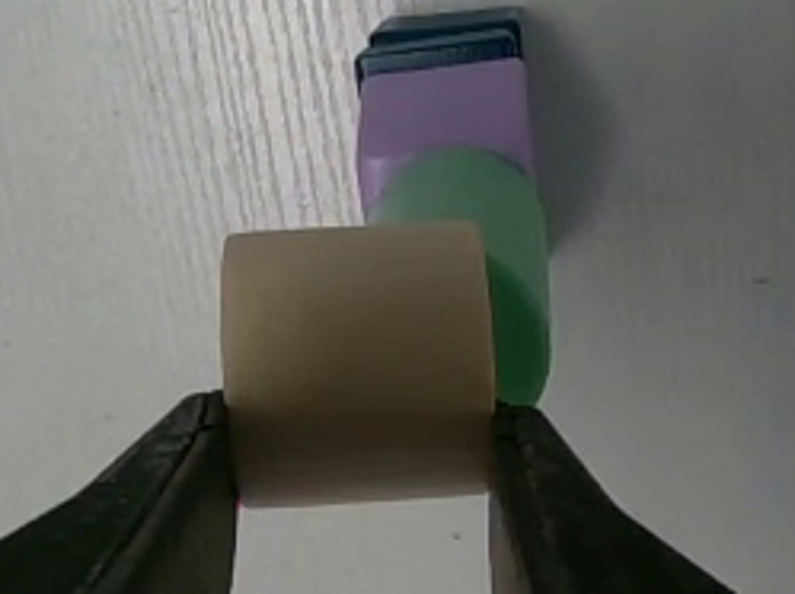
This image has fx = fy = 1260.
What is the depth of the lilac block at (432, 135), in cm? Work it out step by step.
Real size: about 3.0 cm
Endpoints: (357, 145), (528, 124)
Apparent size = sqrt((528 - 357)^2 + (145 - 124)^2) = 172 px
Distance = focal length * real size / apparent size = 1260 * 3.0 / 172 = 22.0 cm
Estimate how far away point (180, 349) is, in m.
0.301
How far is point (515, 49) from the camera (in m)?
0.233
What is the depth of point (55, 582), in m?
0.089
